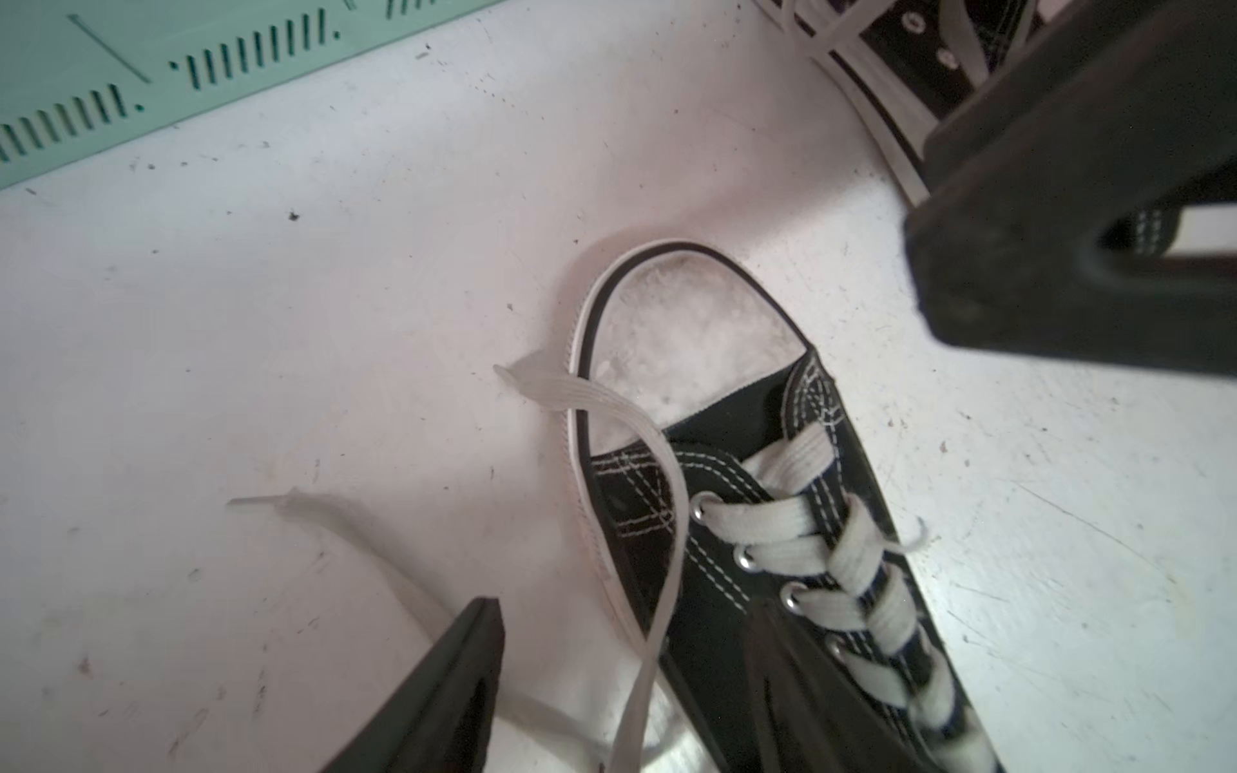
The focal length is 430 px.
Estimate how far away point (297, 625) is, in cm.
14.2
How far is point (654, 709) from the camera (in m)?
0.139
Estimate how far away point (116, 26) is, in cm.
14.6
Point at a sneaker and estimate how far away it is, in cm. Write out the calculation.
Position in the image: (715, 417)
Endpoints: (614, 605), (875, 482)
Size in pixels = sqrt((875 - 614)^2 + (605 - 482)^2) = 289 px
Actual size ≈ 8.1 cm
Distance = focal length * actual size / size in pixels = 430 * 8.1 / 289 = 12.1 cm
